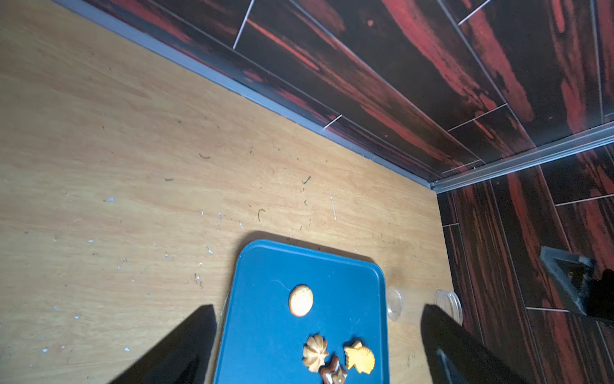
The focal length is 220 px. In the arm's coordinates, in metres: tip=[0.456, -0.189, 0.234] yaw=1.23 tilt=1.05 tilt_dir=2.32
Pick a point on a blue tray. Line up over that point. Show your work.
Blue tray: at (265, 335)
Where the gripper would land: (197, 301)
Error right in the image ≈ 0.089 m
Error up in the image ≈ -0.039 m
Image right, in the arm's axes = (cos(yaw), sin(yaw)) = (cos(1.23), sin(1.23)) = (0.334, 0.942)
Image up, in the arm's axes = (-sin(yaw), cos(yaw)) = (-0.942, 0.334)
Move = error right × image right + error up × image up = 0.089 × (0.334, 0.942) + (-0.039) × (-0.942, 0.334) = (0.066, 0.071) m
Goal = tip + move = (0.456, -0.189) + (0.066, 0.071) = (0.522, -0.118) m
Length of the move = √(0.066² + 0.071²) = 0.097 m
Already lined up (within 0.02 m)? 0.097 ≥ 0.02, so no
